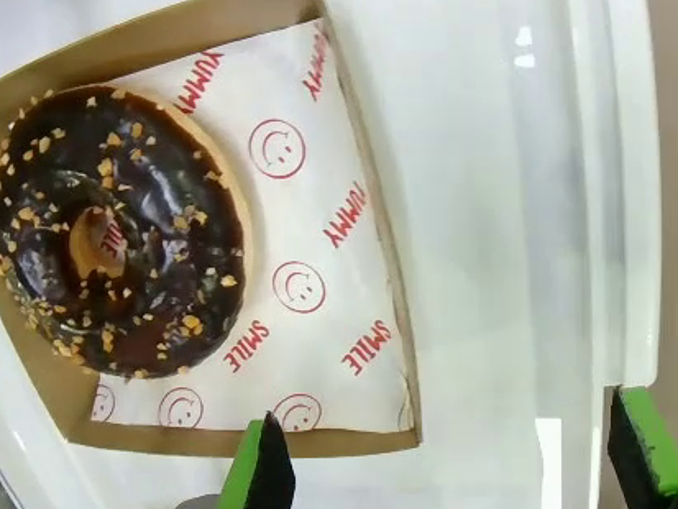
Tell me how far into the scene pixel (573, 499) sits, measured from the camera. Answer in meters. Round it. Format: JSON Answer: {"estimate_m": 0.20}
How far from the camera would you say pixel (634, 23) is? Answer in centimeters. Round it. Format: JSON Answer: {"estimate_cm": 12}
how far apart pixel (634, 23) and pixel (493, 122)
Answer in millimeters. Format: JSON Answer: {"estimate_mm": 50}
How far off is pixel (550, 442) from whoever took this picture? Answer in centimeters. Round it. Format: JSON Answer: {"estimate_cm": 19}
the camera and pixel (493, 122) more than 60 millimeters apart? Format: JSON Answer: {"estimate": true}
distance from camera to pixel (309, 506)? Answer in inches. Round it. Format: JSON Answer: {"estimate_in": 9}
